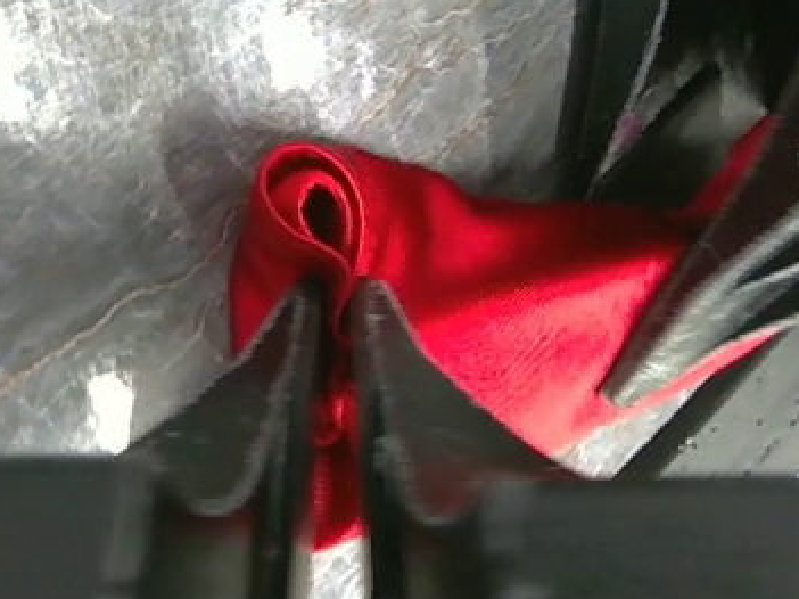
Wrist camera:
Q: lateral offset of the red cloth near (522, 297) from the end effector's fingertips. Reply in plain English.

3.6 centimetres to the right, roughly.

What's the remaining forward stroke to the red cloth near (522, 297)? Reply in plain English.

Around 1.3 centimetres forward.

